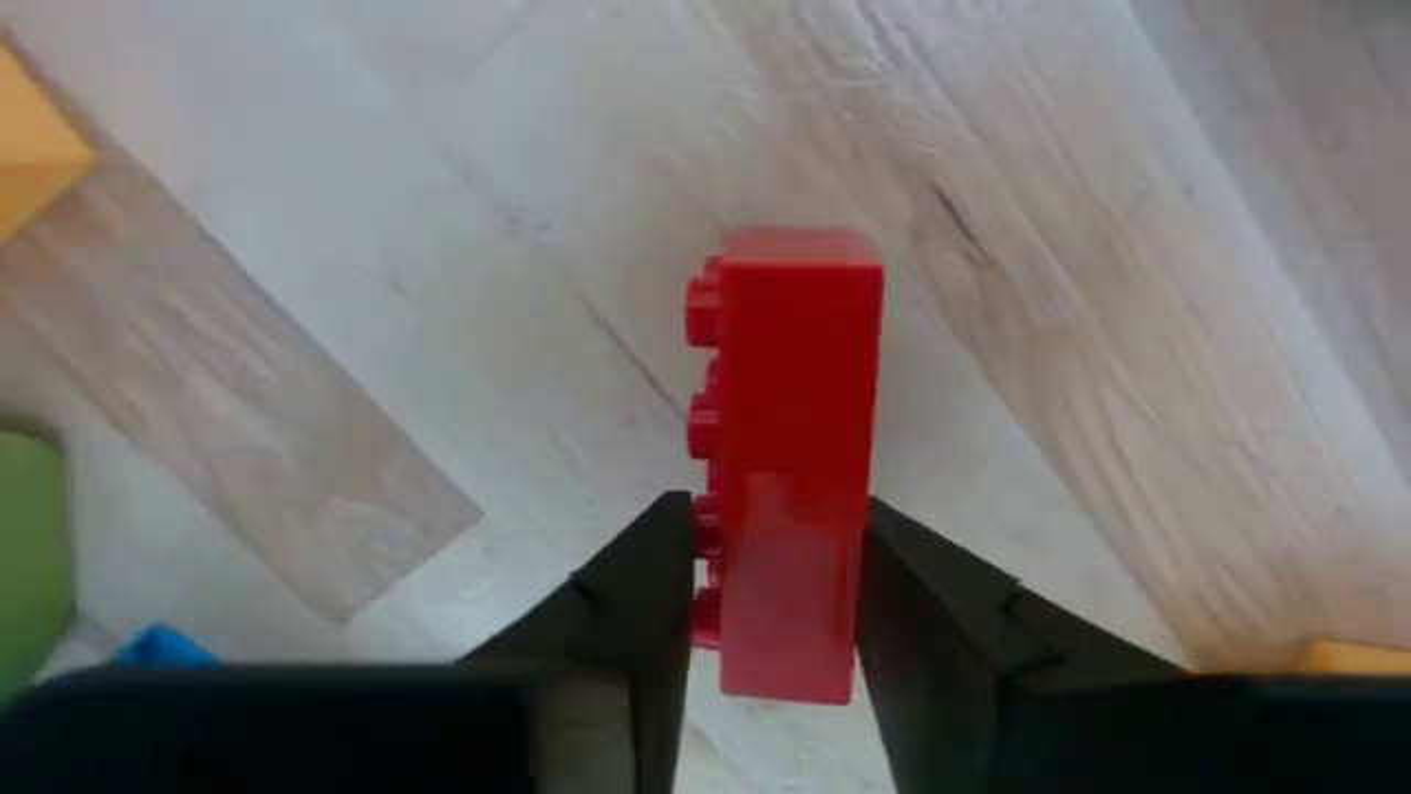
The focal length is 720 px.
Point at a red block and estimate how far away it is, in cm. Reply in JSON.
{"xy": [785, 294], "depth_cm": 8.4}
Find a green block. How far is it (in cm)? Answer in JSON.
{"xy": [36, 559], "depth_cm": 14.1}
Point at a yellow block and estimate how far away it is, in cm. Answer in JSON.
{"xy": [47, 155], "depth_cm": 11.2}
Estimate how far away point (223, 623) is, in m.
0.152
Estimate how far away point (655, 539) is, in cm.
8.7
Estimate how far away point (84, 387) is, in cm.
13.4
